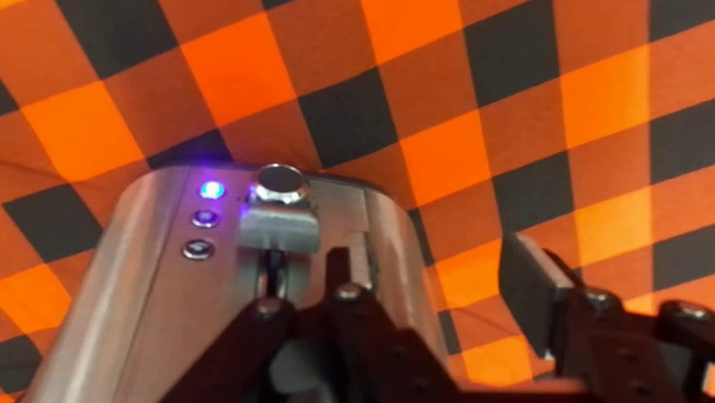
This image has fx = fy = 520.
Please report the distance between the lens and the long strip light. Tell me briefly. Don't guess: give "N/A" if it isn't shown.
N/A
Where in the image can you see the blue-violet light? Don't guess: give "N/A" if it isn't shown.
(211, 190)
